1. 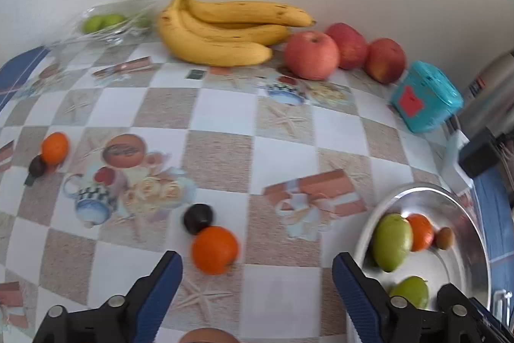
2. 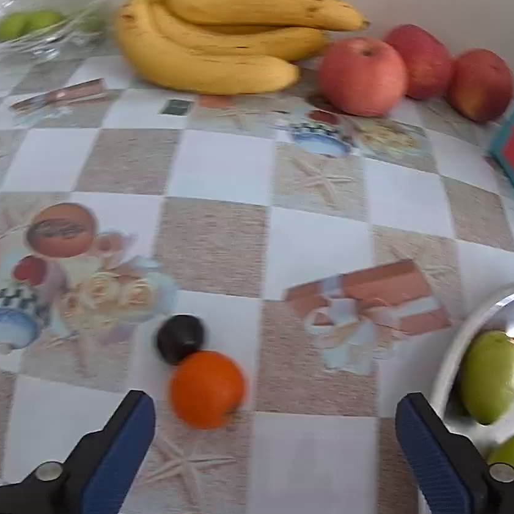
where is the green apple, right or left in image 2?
right
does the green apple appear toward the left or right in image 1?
right
